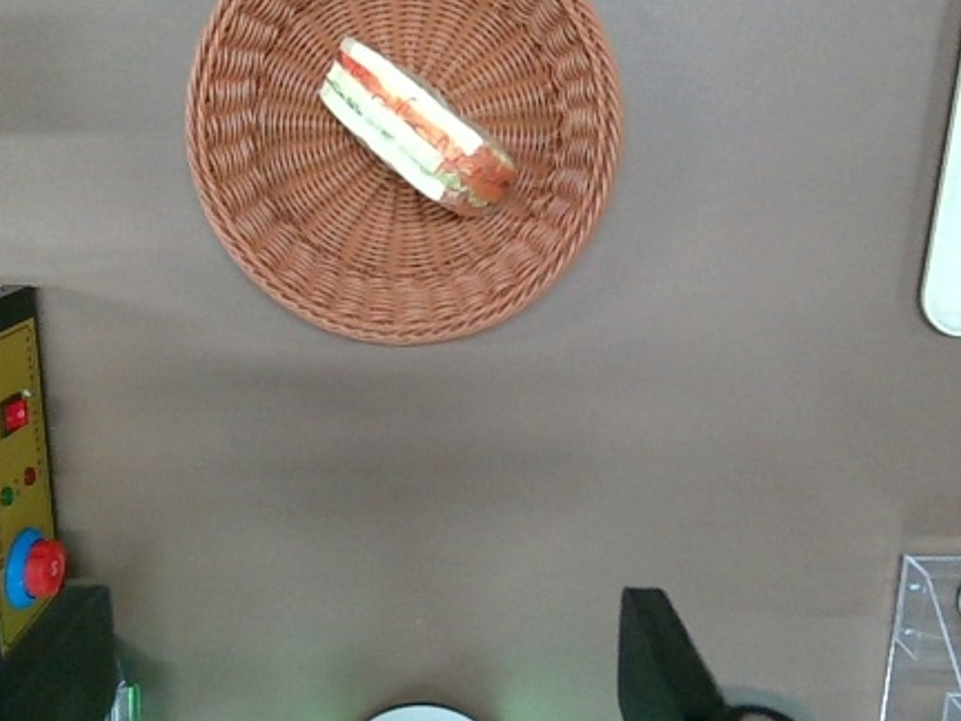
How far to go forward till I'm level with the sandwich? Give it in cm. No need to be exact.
roughly 39 centimetres
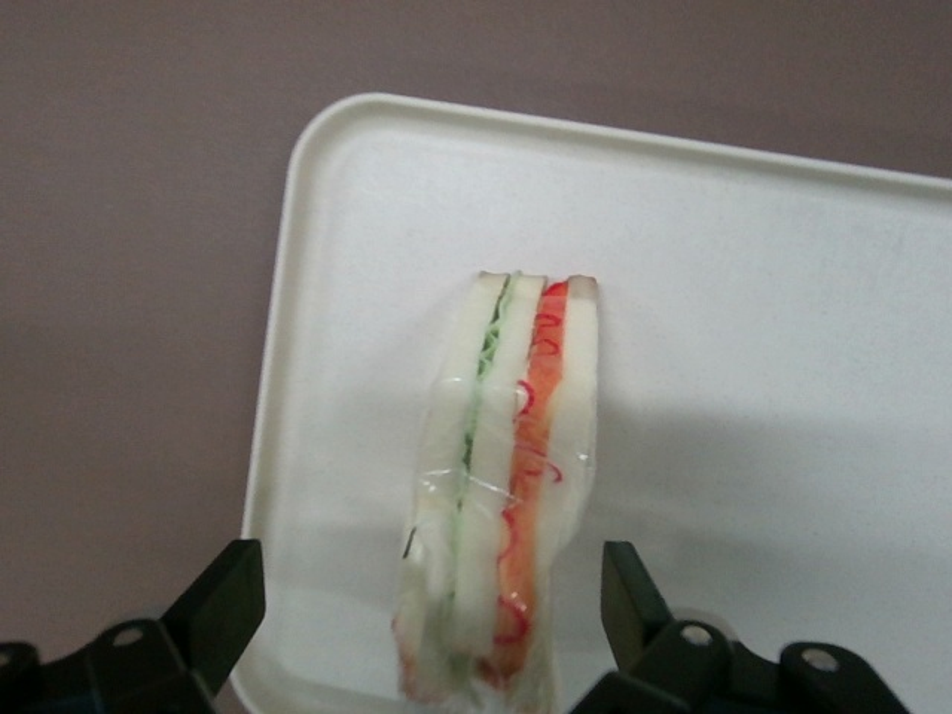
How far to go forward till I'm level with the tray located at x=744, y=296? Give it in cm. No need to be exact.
roughly 7 centimetres
